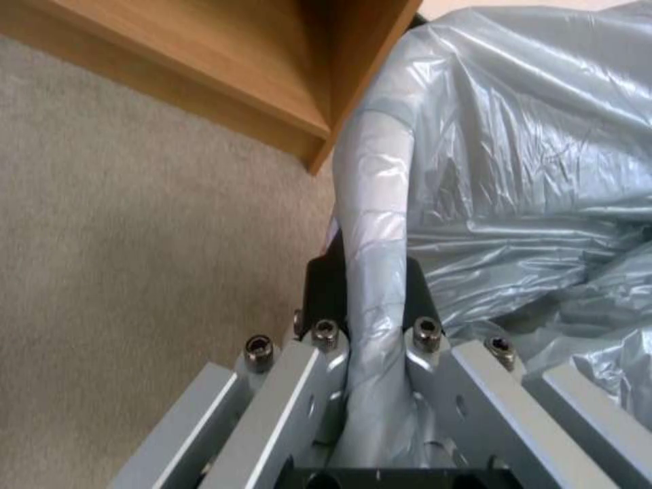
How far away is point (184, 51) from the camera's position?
34.4 centimetres

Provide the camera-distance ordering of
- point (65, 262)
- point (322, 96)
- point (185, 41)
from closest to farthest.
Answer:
point (65, 262) < point (185, 41) < point (322, 96)

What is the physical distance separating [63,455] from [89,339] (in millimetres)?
69

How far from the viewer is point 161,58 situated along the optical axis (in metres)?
0.33

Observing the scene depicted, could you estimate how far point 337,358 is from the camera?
9.6cm

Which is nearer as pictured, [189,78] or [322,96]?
[189,78]

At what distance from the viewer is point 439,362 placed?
0.292ft

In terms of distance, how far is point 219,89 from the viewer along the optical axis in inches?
14.23

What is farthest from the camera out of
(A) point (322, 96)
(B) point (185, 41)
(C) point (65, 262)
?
(A) point (322, 96)

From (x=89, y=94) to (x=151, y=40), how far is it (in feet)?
0.29

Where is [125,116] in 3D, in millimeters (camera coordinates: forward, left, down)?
(363, 224, -108)

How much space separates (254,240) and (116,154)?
0.16 m

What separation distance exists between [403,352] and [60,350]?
12.17 inches

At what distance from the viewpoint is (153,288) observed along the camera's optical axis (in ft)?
1.07

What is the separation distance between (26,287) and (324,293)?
0.991 feet

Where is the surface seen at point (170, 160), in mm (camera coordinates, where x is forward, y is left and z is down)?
(373, 177, -73)

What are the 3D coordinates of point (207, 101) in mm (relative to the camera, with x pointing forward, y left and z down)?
(389, 141, -128)

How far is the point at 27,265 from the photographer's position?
0.28 m

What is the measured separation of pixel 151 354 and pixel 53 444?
8.2 centimetres

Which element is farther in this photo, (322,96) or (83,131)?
(322,96)

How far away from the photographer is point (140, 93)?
379 millimetres

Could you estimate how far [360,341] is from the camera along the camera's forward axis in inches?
3.94

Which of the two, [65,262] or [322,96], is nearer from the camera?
[65,262]
